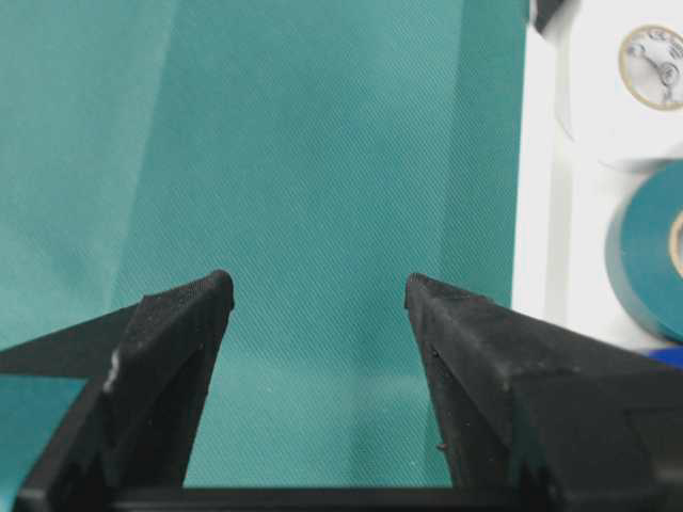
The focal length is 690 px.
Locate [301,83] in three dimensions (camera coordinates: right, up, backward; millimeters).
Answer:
(-14, 69, -263)

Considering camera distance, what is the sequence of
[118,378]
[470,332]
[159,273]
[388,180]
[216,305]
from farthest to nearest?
[388,180] > [159,273] > [216,305] > [470,332] > [118,378]

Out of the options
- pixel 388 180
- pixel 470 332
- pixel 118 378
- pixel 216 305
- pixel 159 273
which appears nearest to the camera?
pixel 118 378

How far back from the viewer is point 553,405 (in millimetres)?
82

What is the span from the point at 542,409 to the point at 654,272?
0.629 feet

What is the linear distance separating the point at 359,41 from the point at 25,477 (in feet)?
0.747

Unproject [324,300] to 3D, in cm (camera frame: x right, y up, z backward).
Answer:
(-0.4, -1.2, -25.1)

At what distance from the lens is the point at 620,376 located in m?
0.089

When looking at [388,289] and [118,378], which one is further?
[388,289]

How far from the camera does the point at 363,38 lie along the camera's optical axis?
271 mm

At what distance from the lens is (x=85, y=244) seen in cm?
23.7

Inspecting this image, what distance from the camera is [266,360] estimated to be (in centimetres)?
24.3

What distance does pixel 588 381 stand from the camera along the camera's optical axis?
0.288 ft

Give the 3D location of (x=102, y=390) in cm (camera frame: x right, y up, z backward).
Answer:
(-2.9, -1.5, -8.5)

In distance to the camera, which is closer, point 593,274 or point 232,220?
point 232,220

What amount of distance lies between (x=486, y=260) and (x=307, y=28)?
0.370 ft

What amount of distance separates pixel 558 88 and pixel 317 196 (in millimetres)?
106

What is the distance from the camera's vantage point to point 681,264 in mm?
274

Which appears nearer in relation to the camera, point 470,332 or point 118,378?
point 118,378

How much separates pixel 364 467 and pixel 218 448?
51mm

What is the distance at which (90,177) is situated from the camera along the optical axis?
241 millimetres

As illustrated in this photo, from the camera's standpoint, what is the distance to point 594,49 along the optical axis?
26.8 cm

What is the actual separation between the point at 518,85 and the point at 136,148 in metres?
0.152
